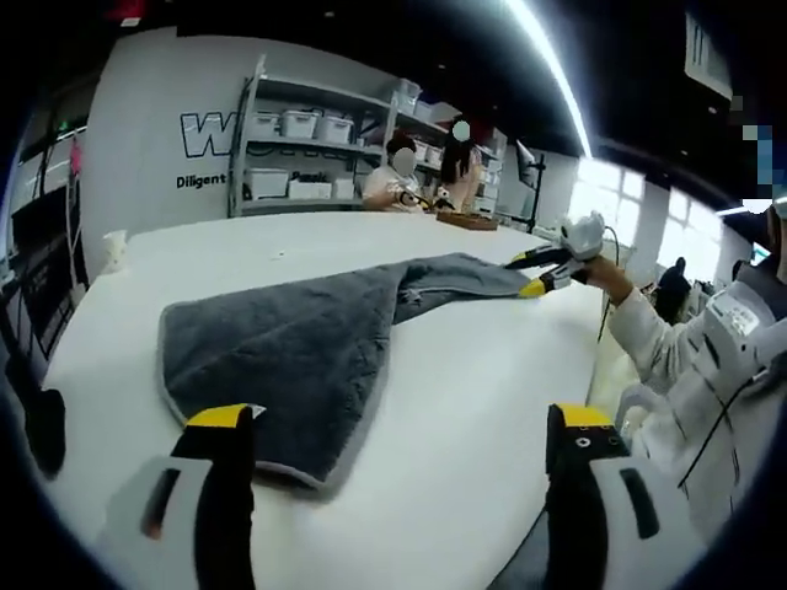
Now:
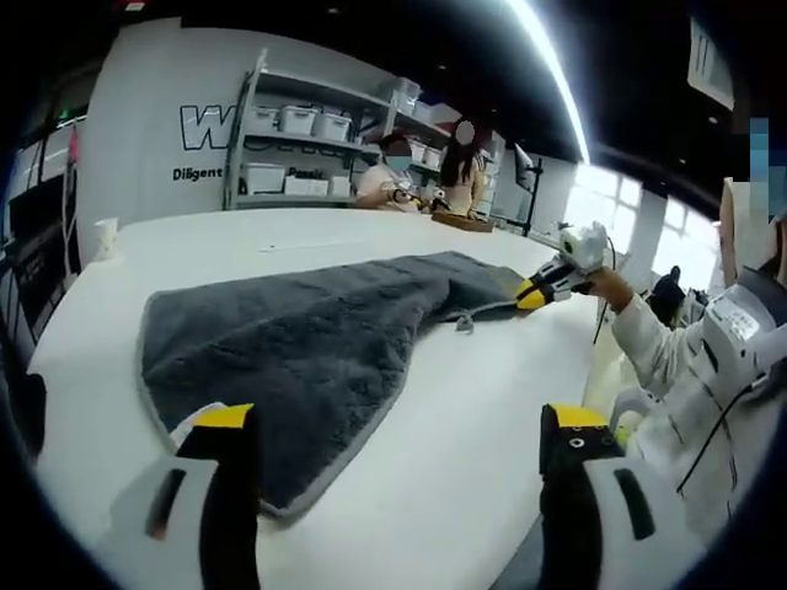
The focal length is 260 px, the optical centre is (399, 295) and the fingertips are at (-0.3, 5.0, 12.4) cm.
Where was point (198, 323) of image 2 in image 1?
[216, 333]
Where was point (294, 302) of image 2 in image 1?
[306, 310]
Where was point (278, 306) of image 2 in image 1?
[291, 314]
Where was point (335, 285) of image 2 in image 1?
[344, 292]
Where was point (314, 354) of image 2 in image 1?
[327, 360]
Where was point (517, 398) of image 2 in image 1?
[517, 390]
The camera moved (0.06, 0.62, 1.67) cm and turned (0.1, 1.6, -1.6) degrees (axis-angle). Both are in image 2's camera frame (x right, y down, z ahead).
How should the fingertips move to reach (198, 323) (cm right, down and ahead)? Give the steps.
Match in image 1: (216, 333)
Lens distortion: too large to triangulate
Depth ≈ 21.2 cm
Right of the camera ≈ -21.0 cm
Down from the camera ≈ 3.0 cm
Offset = (right, down, depth) - fingertips = (-21.0, 3.0, 21.2) - (-0.3, 5.0, 12.4) = (-20.7, -2.0, 8.8) cm
Between the fingers? no
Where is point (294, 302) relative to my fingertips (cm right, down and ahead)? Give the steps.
Match in image 1: (306, 310)
Lens distortion: small
Corrected for the turn = (306, 310) rotated by (-0.1, -1.6, 1.6) degrees = (297, 308)
Parallax in y = 308 - 302 = 6 px, too small to triangulate
Depth ≈ 29.7 cm
Right of the camera ≈ -12.7 cm
Down from the camera ≈ 0.9 cm
Offset = (right, down, depth) - fingertips = (-12.7, 0.9, 29.7) - (-0.3, 5.0, 12.4) = (-12.4, -4.1, 17.3) cm
Between the fingers? no
